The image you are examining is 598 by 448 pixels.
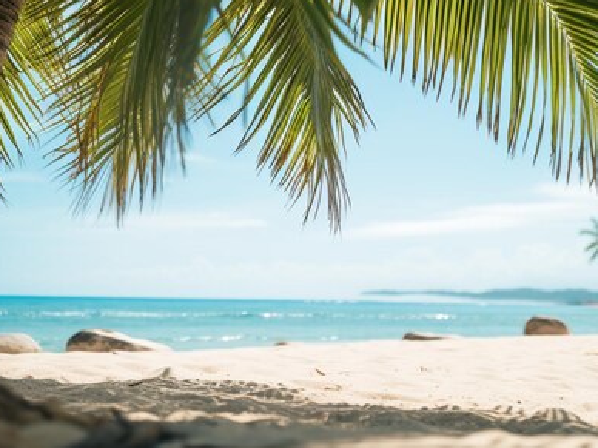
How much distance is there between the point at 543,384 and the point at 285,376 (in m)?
1.61

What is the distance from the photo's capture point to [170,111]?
1.62 m

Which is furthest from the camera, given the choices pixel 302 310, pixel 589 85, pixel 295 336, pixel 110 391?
pixel 302 310

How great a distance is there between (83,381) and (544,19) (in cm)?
308

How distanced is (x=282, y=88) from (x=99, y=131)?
3.37ft

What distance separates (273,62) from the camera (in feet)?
11.1

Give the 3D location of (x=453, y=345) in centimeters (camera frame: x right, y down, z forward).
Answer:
(188, 147, 778)

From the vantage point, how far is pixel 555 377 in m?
4.30

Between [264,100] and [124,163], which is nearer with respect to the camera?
[124,163]

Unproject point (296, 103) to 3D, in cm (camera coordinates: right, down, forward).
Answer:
(-1, -70, 368)

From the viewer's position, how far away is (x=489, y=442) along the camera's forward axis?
1.36 m

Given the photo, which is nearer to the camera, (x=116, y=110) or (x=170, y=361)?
(x=116, y=110)

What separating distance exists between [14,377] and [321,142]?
6.93ft

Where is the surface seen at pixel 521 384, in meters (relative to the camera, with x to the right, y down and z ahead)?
(1.37, 0.98, 3.96)

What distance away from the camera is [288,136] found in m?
3.81

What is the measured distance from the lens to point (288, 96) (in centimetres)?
353

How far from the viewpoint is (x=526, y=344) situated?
8045 millimetres

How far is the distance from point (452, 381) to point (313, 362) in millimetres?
1438

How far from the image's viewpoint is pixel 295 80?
11.3 ft

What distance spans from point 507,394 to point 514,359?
98.6 inches

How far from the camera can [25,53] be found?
163 inches

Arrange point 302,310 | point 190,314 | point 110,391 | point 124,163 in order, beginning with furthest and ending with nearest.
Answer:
point 302,310
point 190,314
point 110,391
point 124,163

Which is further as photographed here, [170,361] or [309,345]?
[309,345]
